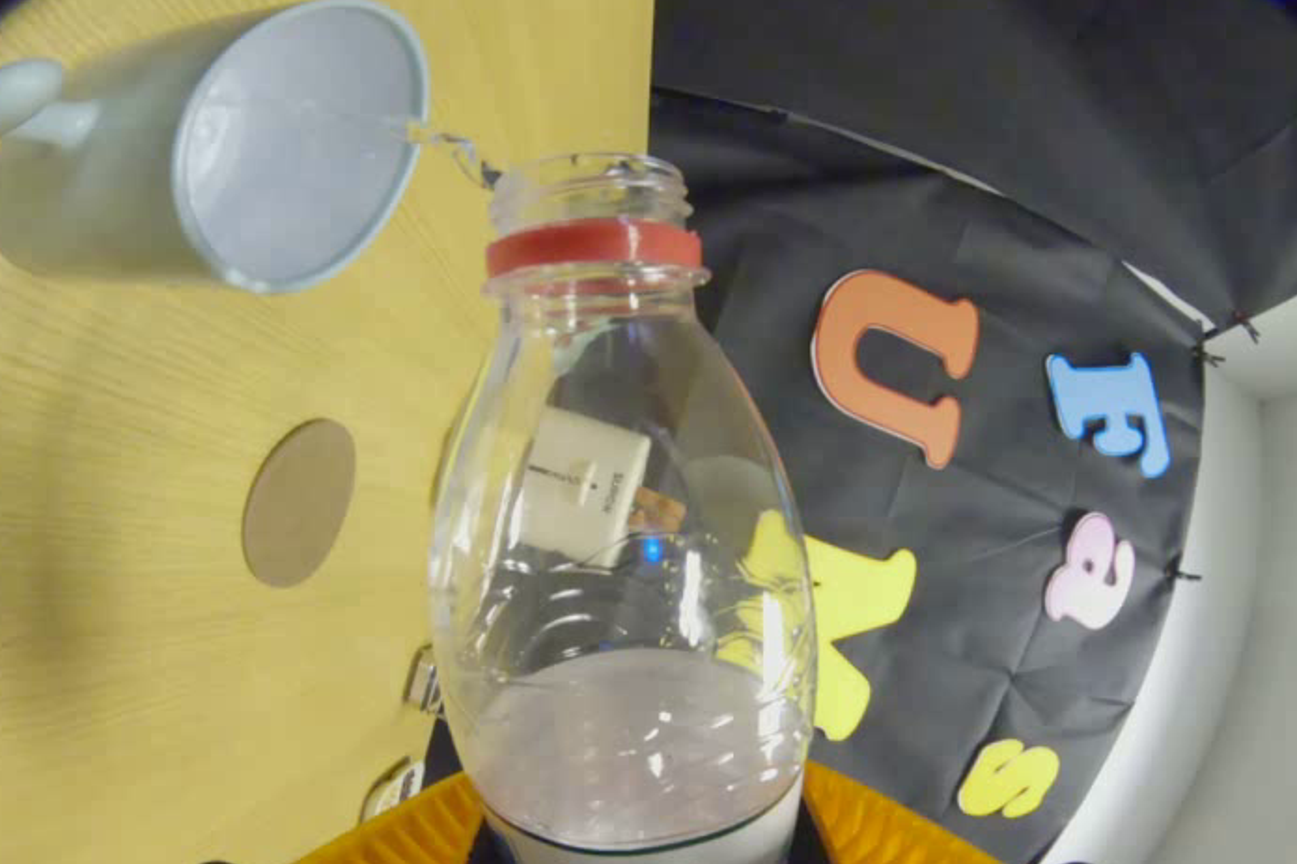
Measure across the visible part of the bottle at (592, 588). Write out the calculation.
Real size ≈ 6.0 cm
Edge pixels: (430, 592), (809, 583)
Size in pixels = √((809 - 430)² + (592 - 583)²) = 379 px
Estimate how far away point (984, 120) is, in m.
0.710
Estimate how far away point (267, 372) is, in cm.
24.8
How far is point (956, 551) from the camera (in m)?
0.925
